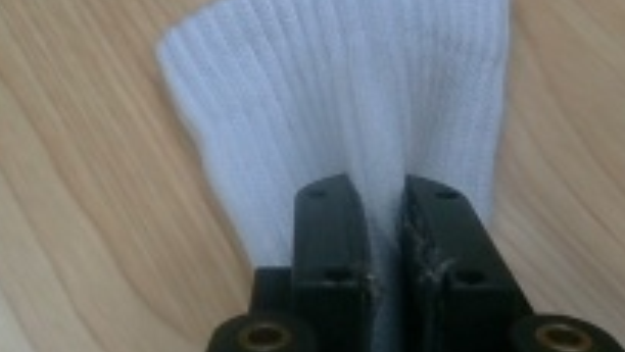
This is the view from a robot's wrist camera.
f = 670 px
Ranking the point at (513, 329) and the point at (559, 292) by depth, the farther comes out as the point at (559, 292).
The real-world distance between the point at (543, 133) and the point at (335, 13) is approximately five centimetres.
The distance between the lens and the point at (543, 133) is thirteen centimetres.
